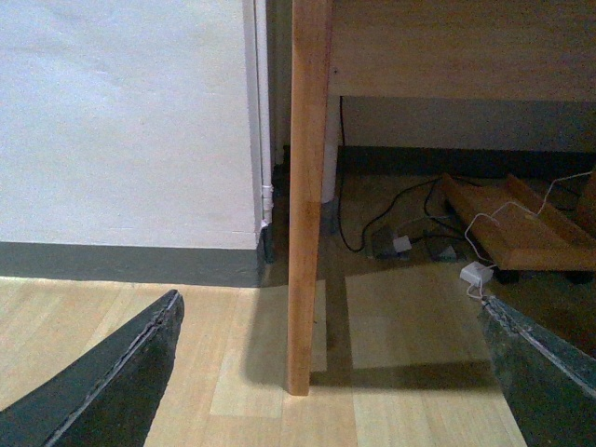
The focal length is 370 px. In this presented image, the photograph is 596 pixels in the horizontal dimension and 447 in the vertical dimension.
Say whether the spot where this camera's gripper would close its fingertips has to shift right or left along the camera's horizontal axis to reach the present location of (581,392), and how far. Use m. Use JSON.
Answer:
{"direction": "right", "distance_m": 0.045}

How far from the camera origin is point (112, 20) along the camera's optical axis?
1.945 ft

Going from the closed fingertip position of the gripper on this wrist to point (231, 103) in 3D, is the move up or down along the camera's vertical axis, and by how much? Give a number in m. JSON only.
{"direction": "up", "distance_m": 0.247}

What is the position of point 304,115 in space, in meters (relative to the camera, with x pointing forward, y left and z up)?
(0.379, -0.008, 0.116)

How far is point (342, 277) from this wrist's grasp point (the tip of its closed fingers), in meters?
0.858

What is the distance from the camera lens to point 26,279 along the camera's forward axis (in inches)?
36.31

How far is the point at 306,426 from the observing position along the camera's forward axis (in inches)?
24.19

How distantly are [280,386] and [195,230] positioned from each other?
1.218 ft

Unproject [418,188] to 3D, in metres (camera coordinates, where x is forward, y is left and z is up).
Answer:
(1.405, -0.458, 0.152)

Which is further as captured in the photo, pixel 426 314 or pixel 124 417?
pixel 426 314

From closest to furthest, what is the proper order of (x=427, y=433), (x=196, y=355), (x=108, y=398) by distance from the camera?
(x=108, y=398) → (x=427, y=433) → (x=196, y=355)

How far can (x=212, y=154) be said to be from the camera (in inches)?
28.23

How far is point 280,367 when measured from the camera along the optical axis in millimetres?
717

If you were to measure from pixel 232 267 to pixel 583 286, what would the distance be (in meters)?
0.909

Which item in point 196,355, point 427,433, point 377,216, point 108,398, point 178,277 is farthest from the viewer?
point 377,216

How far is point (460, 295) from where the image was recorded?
89.8 cm

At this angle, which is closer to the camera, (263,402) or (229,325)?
(263,402)

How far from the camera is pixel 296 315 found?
0.527m

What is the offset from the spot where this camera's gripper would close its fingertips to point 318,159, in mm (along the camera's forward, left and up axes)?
(307, -15, 97)

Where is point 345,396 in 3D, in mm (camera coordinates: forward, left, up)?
(662, -85, -300)

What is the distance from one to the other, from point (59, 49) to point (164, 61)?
174 mm

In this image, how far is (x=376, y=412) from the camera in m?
0.634

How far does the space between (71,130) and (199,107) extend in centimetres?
24.8

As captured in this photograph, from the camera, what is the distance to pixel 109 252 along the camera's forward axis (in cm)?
85.9

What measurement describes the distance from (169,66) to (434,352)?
2.413ft

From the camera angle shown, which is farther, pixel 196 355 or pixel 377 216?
pixel 377 216

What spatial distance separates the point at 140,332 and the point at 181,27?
0.648 m
